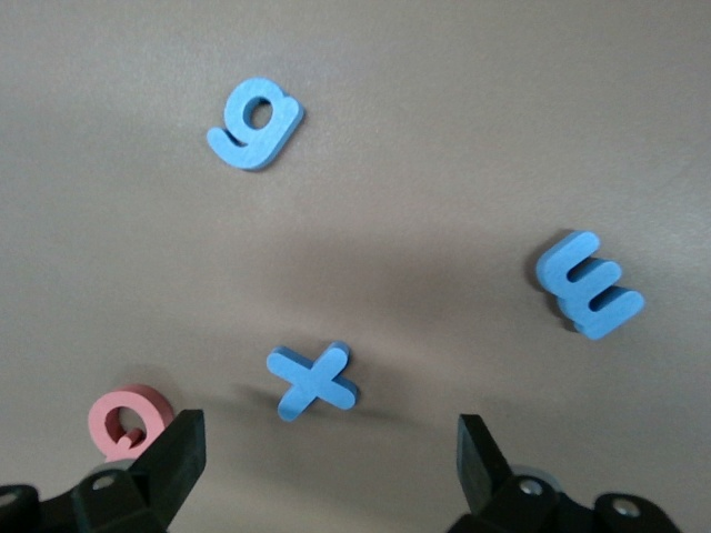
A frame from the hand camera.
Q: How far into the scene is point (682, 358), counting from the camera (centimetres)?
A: 17 cm
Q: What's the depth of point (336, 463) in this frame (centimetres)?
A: 18 cm
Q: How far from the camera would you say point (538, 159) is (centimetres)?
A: 16 cm
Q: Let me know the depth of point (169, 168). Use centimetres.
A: 16 cm
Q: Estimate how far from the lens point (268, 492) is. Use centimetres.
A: 19 cm
